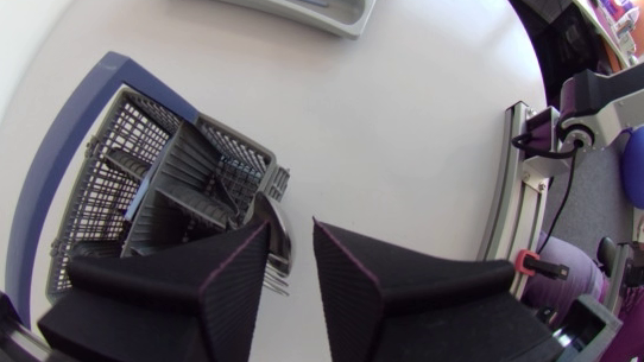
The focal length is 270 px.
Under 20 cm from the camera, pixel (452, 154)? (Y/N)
N
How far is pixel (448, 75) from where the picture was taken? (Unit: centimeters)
The depth is 33.4 cm.
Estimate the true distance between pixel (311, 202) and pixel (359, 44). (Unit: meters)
0.217 m or so.
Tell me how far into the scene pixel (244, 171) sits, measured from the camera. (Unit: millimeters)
Maybe 257 mm.
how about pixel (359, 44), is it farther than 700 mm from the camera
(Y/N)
N
